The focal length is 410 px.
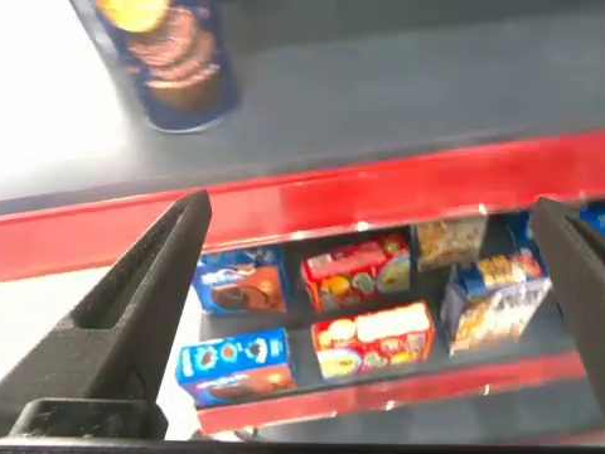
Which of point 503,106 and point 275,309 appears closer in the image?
point 503,106

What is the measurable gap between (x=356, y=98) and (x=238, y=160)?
0.265ft

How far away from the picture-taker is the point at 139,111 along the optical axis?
0.873ft

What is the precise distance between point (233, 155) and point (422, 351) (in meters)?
0.35

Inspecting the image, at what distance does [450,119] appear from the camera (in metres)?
0.22

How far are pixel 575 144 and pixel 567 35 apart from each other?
0.11 meters

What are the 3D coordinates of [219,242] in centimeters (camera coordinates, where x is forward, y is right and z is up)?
(23.5, -4.6, -0.9)

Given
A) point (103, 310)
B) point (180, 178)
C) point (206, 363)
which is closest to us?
point (103, 310)

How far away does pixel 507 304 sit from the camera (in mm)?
422

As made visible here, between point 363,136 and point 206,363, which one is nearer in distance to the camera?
point 363,136

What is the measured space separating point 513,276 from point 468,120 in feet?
0.80

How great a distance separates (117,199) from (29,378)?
167 mm

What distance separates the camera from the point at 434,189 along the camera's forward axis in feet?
0.73

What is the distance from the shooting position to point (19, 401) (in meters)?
0.07

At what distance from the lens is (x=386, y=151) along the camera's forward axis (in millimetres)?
215

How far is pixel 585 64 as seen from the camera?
9.71 inches

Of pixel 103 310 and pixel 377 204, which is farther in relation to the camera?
pixel 377 204

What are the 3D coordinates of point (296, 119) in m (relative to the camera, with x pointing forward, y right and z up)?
(0.240, -0.003, 0.062)

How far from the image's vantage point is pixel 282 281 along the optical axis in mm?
527

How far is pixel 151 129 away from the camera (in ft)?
0.83

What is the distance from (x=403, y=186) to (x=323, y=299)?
1.087ft

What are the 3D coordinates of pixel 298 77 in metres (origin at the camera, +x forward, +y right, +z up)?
(0.268, -0.002, 0.096)

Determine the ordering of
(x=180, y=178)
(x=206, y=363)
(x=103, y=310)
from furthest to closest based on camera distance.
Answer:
(x=206, y=363) > (x=180, y=178) > (x=103, y=310)
